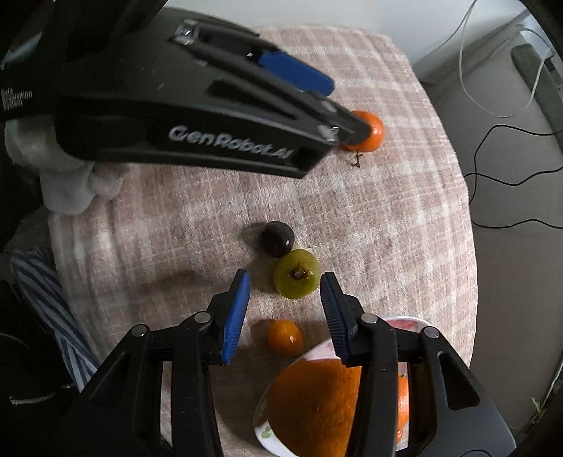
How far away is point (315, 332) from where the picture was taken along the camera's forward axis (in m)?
0.152

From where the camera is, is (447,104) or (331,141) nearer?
(331,141)

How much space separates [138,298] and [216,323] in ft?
0.341

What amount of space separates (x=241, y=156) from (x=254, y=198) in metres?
0.099

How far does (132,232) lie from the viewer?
13.7 cm

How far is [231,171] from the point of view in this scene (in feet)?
0.503

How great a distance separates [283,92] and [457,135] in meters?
0.522

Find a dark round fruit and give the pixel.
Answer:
[277, 238]

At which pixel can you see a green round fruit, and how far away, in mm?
(297,274), 128 mm

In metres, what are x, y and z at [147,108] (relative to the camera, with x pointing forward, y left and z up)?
(0.031, 0.026, 0.022)

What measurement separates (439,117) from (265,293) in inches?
22.26

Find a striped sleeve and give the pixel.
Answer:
(46, 299)

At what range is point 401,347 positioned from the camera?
63 millimetres

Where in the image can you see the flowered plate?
[262, 429]

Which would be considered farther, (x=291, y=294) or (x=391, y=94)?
(x=391, y=94)

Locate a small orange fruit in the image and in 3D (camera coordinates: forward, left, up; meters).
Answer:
(285, 335), at (0.132, -0.002, -0.076)

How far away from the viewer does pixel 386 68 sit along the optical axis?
185 mm

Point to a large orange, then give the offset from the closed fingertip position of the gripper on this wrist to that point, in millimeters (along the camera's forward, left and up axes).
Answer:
[310,404], offset (-56, -12, -48)

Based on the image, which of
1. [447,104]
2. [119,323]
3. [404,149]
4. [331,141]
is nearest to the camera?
[331,141]

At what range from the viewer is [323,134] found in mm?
61

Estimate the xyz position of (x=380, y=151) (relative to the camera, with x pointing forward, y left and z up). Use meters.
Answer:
(0.173, -0.088, 0.063)

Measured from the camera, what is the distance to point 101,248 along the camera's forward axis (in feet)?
0.427

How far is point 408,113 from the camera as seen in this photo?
0.183m
